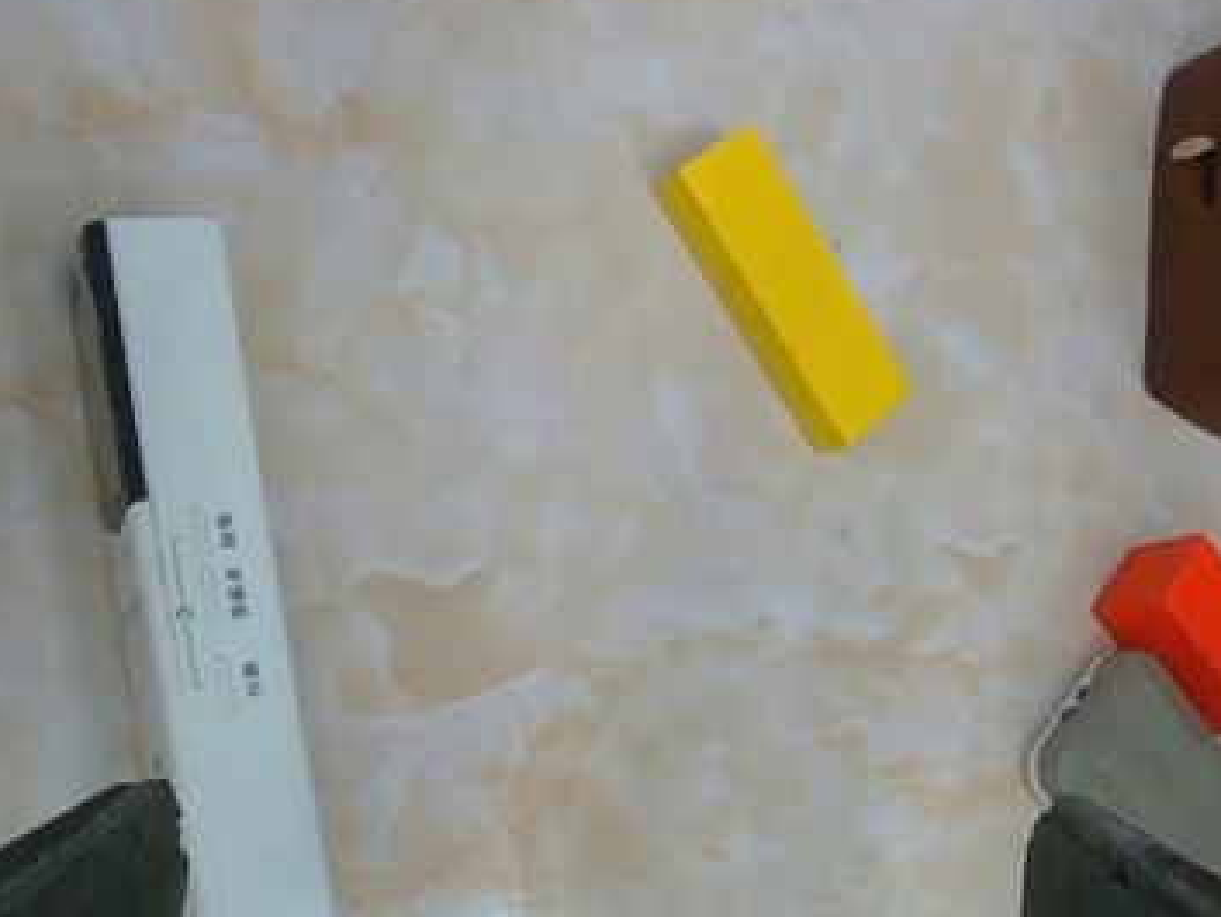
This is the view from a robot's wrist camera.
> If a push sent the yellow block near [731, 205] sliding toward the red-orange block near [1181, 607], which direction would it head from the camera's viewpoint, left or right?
Right
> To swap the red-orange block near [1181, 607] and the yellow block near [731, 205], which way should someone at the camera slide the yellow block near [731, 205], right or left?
Right
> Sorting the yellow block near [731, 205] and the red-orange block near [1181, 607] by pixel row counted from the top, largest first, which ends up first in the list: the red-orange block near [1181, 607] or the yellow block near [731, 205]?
The red-orange block
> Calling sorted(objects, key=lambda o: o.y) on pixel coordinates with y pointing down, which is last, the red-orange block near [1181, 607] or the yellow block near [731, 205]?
The red-orange block
